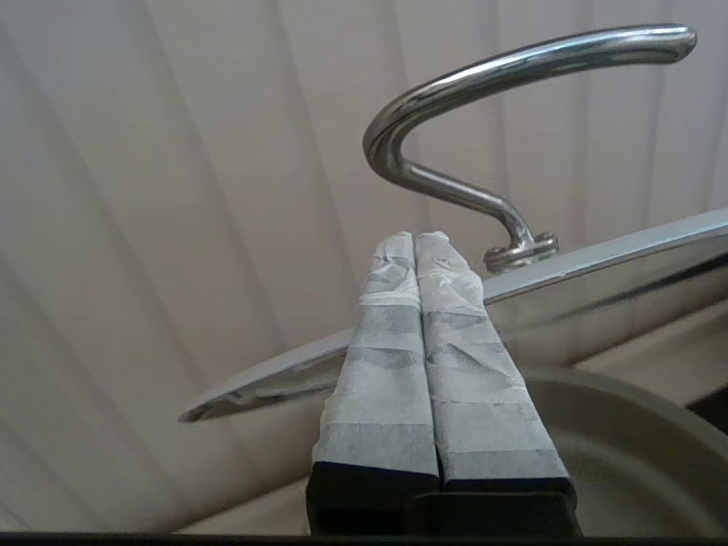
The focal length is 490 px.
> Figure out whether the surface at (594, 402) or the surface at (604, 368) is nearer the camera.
surface at (594, 402)
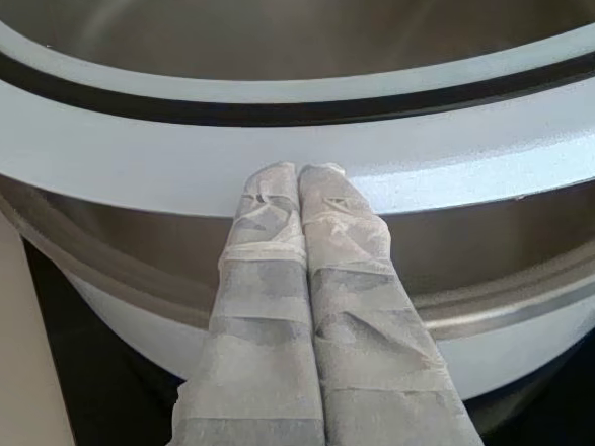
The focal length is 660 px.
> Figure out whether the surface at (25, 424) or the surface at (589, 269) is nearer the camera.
surface at (589, 269)
